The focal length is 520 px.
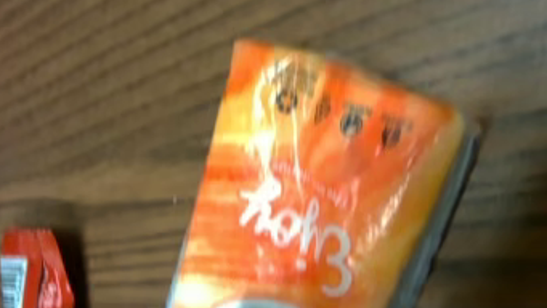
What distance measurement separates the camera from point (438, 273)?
11.4 cm

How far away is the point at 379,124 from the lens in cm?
9.4

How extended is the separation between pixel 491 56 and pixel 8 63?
155 millimetres

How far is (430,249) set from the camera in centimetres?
10.5

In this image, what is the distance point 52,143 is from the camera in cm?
17.4

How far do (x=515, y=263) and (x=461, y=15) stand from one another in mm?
55

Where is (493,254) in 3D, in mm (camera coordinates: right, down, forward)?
(48, 22, 108)

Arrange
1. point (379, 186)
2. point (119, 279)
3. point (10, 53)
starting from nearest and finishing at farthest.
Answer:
point (379, 186) → point (119, 279) → point (10, 53)

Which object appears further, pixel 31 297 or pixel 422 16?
pixel 31 297

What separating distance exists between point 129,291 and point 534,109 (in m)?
0.122

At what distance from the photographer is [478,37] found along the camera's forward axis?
109 mm

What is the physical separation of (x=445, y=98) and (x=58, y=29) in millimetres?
124

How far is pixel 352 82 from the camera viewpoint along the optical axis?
0.098 metres

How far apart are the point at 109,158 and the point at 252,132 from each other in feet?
0.228

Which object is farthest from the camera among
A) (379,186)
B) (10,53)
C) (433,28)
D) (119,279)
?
(10,53)

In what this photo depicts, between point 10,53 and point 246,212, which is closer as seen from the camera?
point 246,212

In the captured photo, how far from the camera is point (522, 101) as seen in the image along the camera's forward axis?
105 mm

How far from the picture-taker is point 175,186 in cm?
15.0

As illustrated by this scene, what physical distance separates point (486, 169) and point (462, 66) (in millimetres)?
23

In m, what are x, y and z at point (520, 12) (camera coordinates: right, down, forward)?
(0.052, -0.030, 0.105)

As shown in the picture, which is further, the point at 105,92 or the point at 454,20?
the point at 105,92

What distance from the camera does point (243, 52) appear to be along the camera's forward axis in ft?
0.362

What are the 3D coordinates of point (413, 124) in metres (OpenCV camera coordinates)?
(0.025, -0.005, 0.091)
